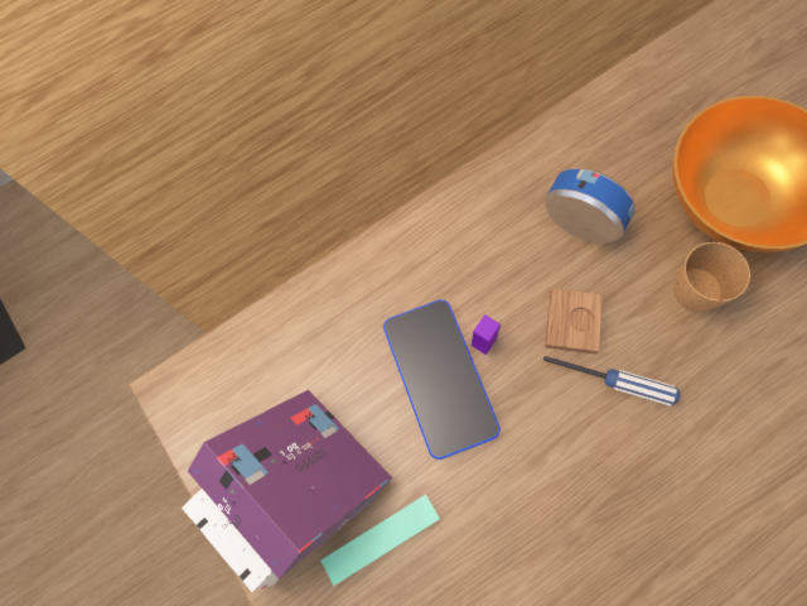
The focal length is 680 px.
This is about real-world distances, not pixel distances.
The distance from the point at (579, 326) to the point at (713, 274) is 146 mm.
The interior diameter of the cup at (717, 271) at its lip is 57 mm.
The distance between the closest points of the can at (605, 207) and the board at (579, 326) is 53 mm.
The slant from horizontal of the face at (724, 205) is 0°.
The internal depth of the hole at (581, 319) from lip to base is 5 mm.
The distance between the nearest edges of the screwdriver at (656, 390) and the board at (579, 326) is 11 mm.
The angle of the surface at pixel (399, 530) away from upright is 90°.
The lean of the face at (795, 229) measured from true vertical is 40°.
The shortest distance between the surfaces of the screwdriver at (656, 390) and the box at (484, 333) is 50 mm.
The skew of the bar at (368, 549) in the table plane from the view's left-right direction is 31°.
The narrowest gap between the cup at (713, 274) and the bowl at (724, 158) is 5 mm.
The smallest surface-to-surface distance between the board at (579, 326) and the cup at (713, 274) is 71 mm.
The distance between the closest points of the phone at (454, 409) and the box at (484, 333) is 5 mm.
